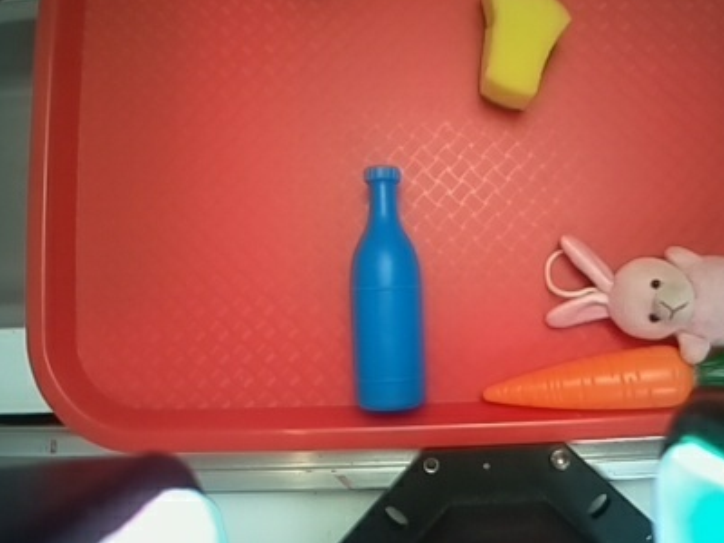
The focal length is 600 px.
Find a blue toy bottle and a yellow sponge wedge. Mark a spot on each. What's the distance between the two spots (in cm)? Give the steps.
Blue toy bottle: at (386, 297), depth ≈ 27.7 cm
Yellow sponge wedge: at (520, 38), depth ≈ 29.2 cm
Offset in the image plane ≈ 14.2 cm
Depth offset = 29.2 - 27.7 = 1.5 cm
Distance = sqrt(offset in the image plane^2 + depth offset^2) = sqrt(14.2^2 + 1.5^2) = 14.3 cm
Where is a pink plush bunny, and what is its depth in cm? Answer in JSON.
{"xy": [676, 290], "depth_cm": 28.1}
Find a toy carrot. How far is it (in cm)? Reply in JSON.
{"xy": [610, 373], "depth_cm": 28.1}
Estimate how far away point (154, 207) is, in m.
0.296
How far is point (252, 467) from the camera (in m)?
0.294
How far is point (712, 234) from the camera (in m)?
0.297
